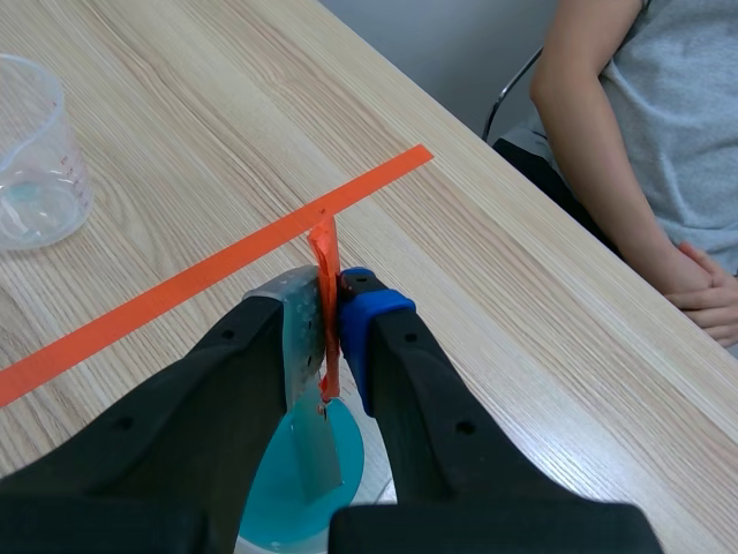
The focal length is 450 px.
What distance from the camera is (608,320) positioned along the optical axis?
369 millimetres

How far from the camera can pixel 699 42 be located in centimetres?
54.5

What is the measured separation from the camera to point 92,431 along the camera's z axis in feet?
0.20

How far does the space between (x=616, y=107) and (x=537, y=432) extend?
19.32 inches

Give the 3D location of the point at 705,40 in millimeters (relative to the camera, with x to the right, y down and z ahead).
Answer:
(401, -285, 543)

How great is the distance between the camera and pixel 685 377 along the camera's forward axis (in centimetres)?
35.7

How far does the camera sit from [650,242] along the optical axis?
55.1 centimetres

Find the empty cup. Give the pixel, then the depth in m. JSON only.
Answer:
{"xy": [35, 161], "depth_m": 0.233}

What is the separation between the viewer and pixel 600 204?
0.58 metres

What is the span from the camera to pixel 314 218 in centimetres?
35.4

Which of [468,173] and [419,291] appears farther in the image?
[468,173]

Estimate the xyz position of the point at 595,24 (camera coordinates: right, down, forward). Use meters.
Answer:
(0.283, -0.322, 0.574)

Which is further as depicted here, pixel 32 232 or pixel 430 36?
pixel 430 36

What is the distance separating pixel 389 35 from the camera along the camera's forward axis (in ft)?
2.75

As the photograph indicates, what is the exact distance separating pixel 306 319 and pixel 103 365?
0.699 ft

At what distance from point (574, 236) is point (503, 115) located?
1.761 feet

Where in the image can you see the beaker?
(294,502)

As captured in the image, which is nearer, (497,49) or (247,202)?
(247,202)

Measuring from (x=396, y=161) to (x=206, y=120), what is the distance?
0.17m
